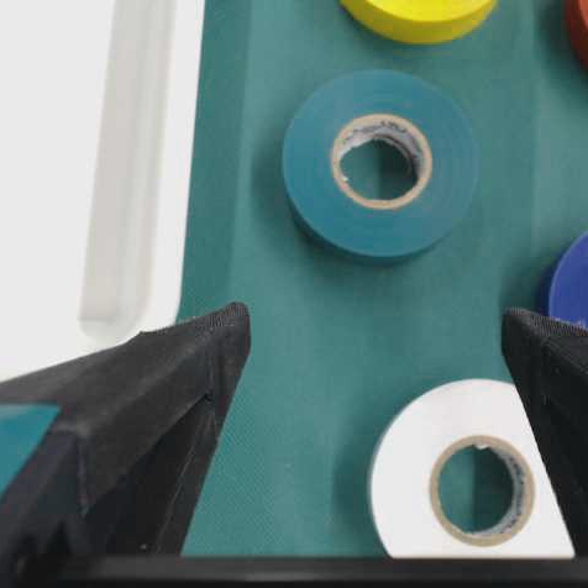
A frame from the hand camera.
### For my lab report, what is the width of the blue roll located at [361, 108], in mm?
I'd put it at 72 millimeters.

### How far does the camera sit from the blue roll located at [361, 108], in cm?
29.1 centimeters or so.

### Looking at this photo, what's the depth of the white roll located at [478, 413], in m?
Roughly 0.275 meters from the viewpoint.

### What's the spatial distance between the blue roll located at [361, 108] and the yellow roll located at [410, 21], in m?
About 0.041 meters apart.

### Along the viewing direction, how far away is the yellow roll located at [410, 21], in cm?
Somewhere near 30.0 centimeters.

